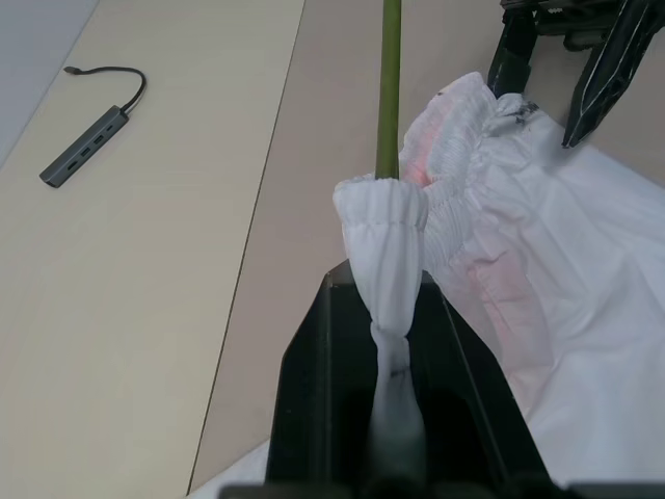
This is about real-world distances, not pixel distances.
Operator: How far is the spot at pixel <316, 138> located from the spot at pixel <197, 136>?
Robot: around 5.4 inches
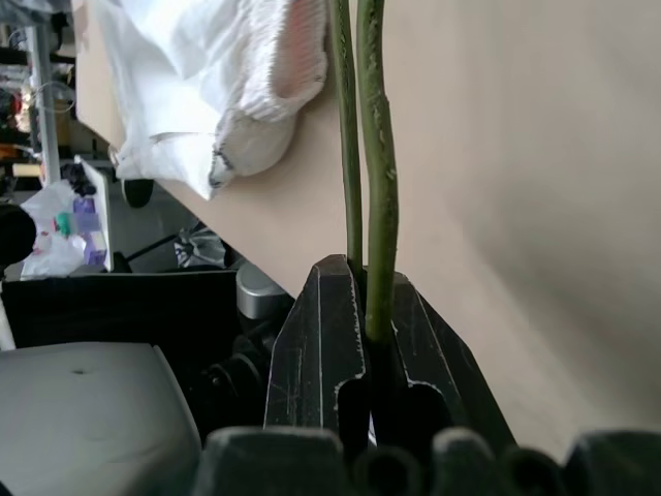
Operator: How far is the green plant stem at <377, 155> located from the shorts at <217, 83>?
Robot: around 6.2 inches
